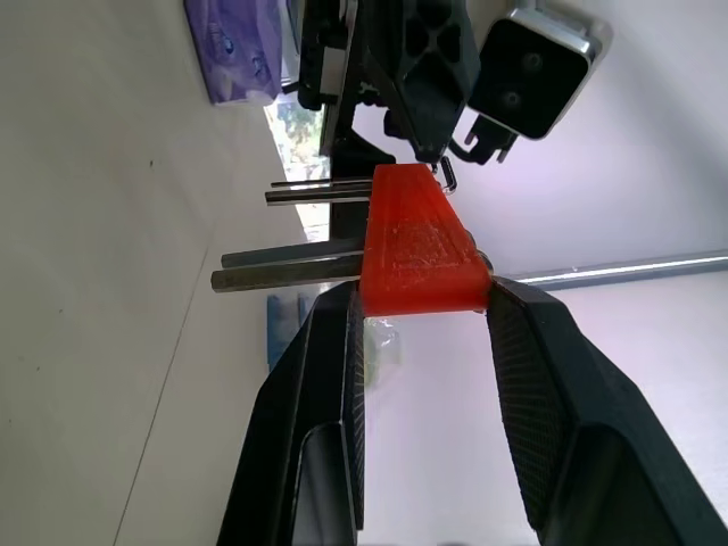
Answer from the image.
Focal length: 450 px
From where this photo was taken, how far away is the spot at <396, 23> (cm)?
Maybe 11.9 cm.

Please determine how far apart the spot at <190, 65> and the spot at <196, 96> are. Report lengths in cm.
About 3.4 cm.

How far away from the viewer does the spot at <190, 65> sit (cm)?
It's about 49.7 cm away.

